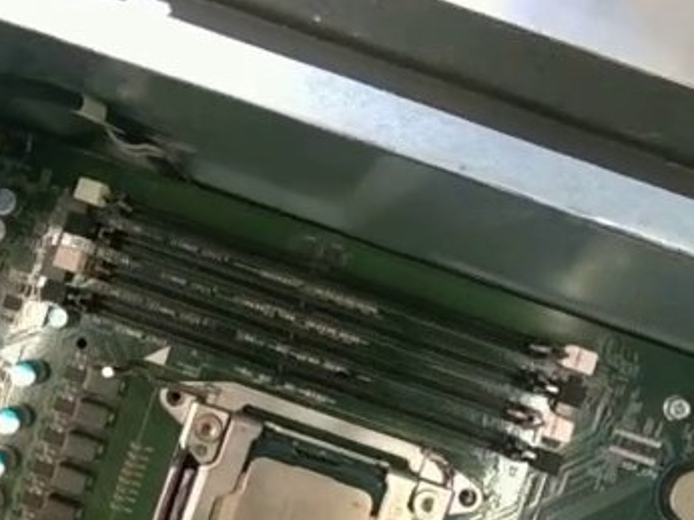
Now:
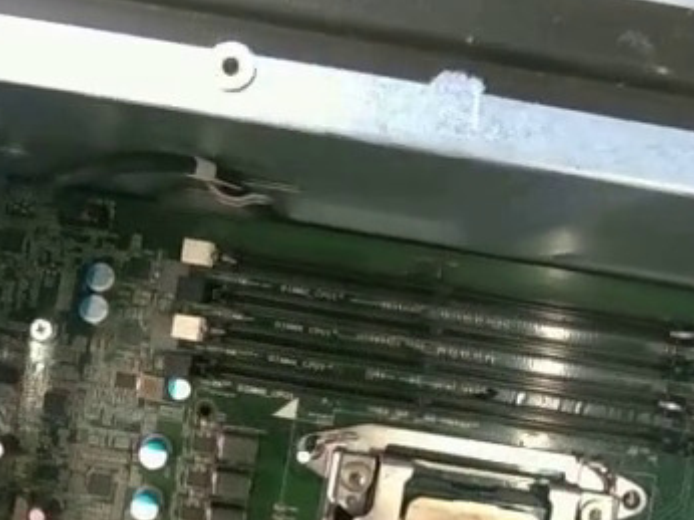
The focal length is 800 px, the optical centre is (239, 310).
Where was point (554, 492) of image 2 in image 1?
[392, 476]
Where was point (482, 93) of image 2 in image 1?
[168, 16]
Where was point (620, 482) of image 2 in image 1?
[458, 478]
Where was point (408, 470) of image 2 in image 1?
[257, 430]
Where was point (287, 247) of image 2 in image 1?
[183, 205]
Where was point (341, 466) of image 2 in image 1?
[196, 416]
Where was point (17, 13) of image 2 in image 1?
out of view
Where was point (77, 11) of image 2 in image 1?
out of view
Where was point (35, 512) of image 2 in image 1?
out of view
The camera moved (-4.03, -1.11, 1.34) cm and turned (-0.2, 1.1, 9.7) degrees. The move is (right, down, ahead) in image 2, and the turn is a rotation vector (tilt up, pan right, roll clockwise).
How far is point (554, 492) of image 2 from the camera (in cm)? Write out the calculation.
In image 1: (392, 476)
Lens distortion: small
With the camera's turn undone = (392, 476) rotated by (0.2, -1.1, -9.7) degrees = (402, 446)
Parallax in x = 402 - 554 = -152 px
Pixels from centre = 402 - 239 = 163 px
Depth = (focal length * move right - pixels from centre * move ahead) / parallax = (800 * (-4.03) - 163 * 1.34) / (-152) = (-3224 - 218.42) / (-152) = -3442.42 / (-152) = 22.6 cm
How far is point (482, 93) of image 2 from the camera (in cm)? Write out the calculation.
In image 1: (168, 16)
Lens distortion: small
With the camera's turn undone = (168, 16) rotated by (0.2, -1.1, -9.7) degrees = (103, 30)
Parallax in x = 103 - 482 = -379 px
Pixels from centre = 103 - 239 = -136 px
Depth = (focal length * move right - pixels from centre * move ahead) / parallax = (800 * (-4.03) - (-136) * 1.34) / (-379) = (-3224 - (-182.24)) / (-379) = -3041.76 / (-379) = 8.0 cm
